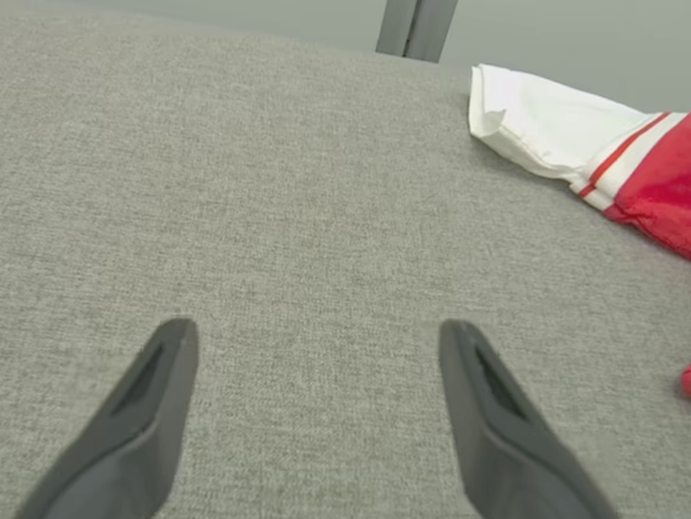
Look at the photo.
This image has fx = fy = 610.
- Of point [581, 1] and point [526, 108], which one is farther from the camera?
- Point [581, 1].
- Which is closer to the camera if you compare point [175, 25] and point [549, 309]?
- Point [549, 309].
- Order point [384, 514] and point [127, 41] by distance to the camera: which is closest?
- Point [384, 514].
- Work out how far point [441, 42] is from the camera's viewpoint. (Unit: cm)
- 70.9 cm.
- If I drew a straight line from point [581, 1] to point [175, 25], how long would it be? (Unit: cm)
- 49.9 cm.
